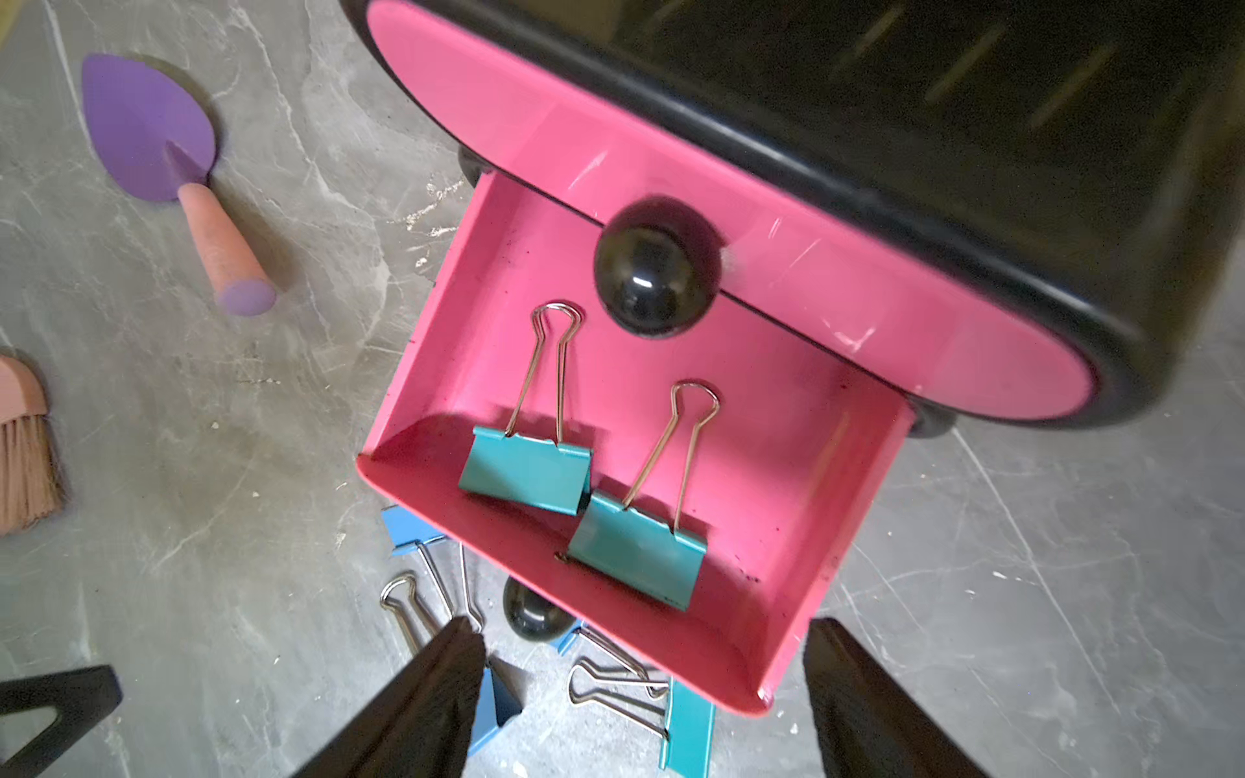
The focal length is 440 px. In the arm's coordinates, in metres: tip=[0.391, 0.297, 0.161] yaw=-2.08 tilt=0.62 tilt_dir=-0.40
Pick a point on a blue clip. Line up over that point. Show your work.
Blue clip: at (521, 468)
Where the gripper would land: (652, 563)
Offset right in the picture ~ -0.053 m
Offset up in the picture ~ 0.033 m
Picture right, in the arm's axes = (cos(yaw), sin(yaw)) = (cos(-2.08), sin(-2.08)) = (-0.487, -0.873)
Picture up, in the arm's axes = (-sin(yaw), cos(yaw)) = (0.873, -0.487)
Move = offset right * picture right + offset up * picture up = -0.053 * (-0.487, -0.873) + 0.033 * (0.873, -0.487) = (0.055, 0.030) m
New position = tip + move = (0.391, 0.297) + (0.055, 0.030) = (0.446, 0.327) m
Length of the move = sqrt(0.055**2 + 0.030**2) = 0.063 m
Lined up before moving (within 0.02 m)? 0.063 >= 0.02, so no
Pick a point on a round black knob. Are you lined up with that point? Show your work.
Round black knob: at (659, 247)
Where the gripper would land: (652, 563)
Offset right in the picture ~ 0.005 m
Offset up in the picture ~ 0.077 m
Picture right, in the arm's axes = (cos(yaw), sin(yaw)) = (cos(-2.08), sin(-2.08)) = (-0.487, -0.873)
Picture up, in the arm's axes = (-sin(yaw), cos(yaw)) = (0.873, -0.487)
Move = offset right * picture right + offset up * picture up = 0.005 * (-0.487, -0.873) + 0.077 * (0.873, -0.487) = (0.065, -0.042) m
New position = tip + move = (0.391, 0.297) + (0.065, -0.042) = (0.456, 0.255) m
Length of the move = sqrt(0.065**2 + (-0.042)**2) = 0.077 m
Lined up (within 0.02 m)? 0.077 >= 0.02, so no
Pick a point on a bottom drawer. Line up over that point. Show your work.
Bottom drawer: at (801, 441)
Where the gripper would land: (652, 563)
Offset right in the picture ~ 0.059 m
Offset up in the picture ~ 0.044 m
Picture right, in the arm's axes = (cos(yaw), sin(yaw)) = (cos(-2.08), sin(-2.08)) = (-0.487, -0.873)
Picture up, in the arm's axes = (-sin(yaw), cos(yaw)) = (0.873, -0.487)
Move = offset right * picture right + offset up * picture up = 0.059 * (-0.487, -0.873) + 0.044 * (0.873, -0.487) = (0.010, -0.073) m
New position = tip + move = (0.391, 0.297) + (0.010, -0.073) = (0.401, 0.224) m
Length of the move = sqrt(0.010**2 + (-0.073)**2) = 0.074 m
Lined up before moving (within 0.02 m)? 0.074 >= 0.02, so no
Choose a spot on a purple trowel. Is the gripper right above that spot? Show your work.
Purple trowel: at (149, 125)
Where the gripper would land: (652, 563)
Offset right in the picture ~ -0.342 m
Offset up in the picture ~ 0.241 m
Picture right, in the arm's axes = (cos(yaw), sin(yaw)) = (cos(-2.08), sin(-2.08)) = (-0.487, -0.873)
Picture up, in the arm's axes = (-sin(yaw), cos(yaw)) = (0.873, -0.487)
Move = offset right * picture right + offset up * picture up = -0.342 * (-0.487, -0.873) + 0.241 * (0.873, -0.487) = (0.377, 0.181) m
New position = tip + move = (0.391, 0.297) + (0.377, 0.181) = (0.768, 0.478) m
Length of the move = sqrt(0.377**2 + 0.181**2) = 0.418 m
Lined up (within 0.02 m)? 0.418 >= 0.02, so no
